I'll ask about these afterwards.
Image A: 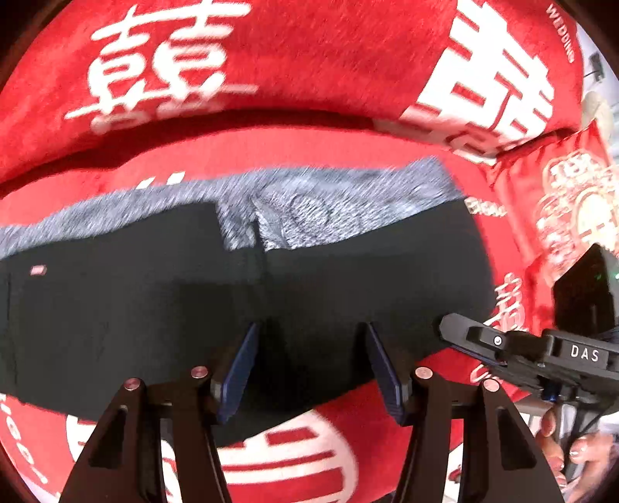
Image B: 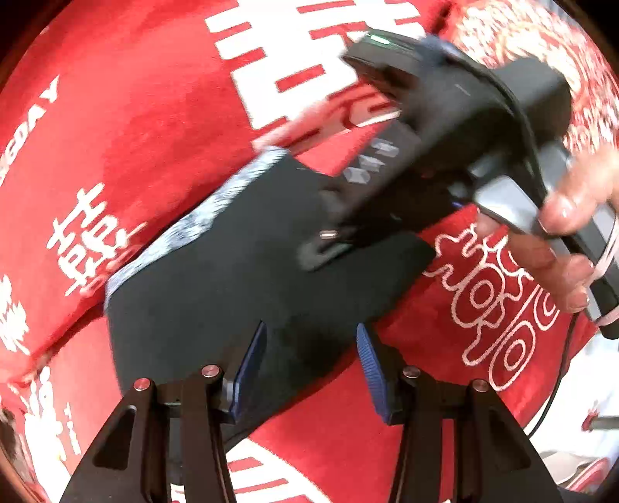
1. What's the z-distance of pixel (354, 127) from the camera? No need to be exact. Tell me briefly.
Looking through the camera, pixel (354, 127) is about 38 centimetres away.
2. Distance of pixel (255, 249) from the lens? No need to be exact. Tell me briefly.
Pixel (255, 249) is at a depth of 21 centimetres.
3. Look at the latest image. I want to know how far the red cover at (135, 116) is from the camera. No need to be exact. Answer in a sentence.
The distance from the camera to the red cover at (135, 116) comes out to 18 centimetres.
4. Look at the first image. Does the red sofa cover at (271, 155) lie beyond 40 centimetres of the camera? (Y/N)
N
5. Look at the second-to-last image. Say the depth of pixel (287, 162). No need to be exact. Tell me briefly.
Looking through the camera, pixel (287, 162) is about 23 centimetres away.
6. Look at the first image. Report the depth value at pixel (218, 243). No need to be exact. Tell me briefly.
Pixel (218, 243) lies at roughly 18 centimetres from the camera.
